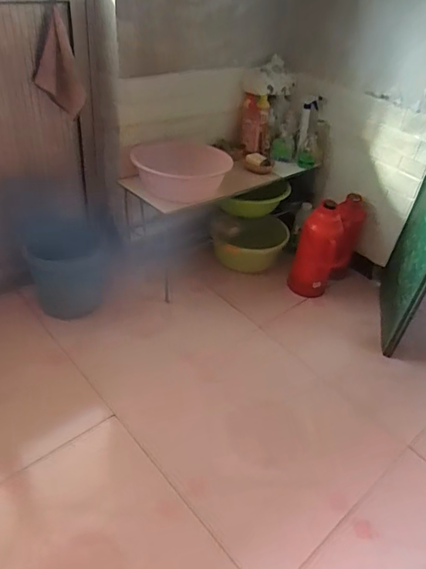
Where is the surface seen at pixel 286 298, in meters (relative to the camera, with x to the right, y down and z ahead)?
(0.283, 0.053, 1.725)

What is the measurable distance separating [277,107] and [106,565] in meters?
1.664

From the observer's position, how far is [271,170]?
1.721 m

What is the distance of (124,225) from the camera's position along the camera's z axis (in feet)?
5.487

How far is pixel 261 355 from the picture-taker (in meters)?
1.474

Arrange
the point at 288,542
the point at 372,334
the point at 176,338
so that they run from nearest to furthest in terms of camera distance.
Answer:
the point at 288,542 < the point at 176,338 < the point at 372,334

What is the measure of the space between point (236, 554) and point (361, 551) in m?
0.289

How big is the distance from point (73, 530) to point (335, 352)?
37.60 inches

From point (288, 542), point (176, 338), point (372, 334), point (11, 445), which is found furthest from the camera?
point (372, 334)

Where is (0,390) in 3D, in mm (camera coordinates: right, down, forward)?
(-600, 298, 1270)

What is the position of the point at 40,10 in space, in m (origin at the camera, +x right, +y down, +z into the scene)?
(-0.465, -0.737, 1.211)

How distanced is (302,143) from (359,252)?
498 millimetres

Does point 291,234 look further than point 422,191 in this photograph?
Yes

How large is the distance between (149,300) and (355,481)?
0.876 meters

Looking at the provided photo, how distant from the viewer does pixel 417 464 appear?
121.3 cm

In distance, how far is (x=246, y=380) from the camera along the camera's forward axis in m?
1.368

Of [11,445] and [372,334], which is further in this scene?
[372,334]

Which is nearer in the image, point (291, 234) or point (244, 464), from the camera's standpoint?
point (244, 464)

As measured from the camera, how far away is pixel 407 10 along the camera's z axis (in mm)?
1476

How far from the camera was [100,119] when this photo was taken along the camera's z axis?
4.804 feet

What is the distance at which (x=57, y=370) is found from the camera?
133.5 centimetres

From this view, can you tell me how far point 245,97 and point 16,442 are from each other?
143.9 centimetres

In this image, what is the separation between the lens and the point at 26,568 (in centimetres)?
97.6
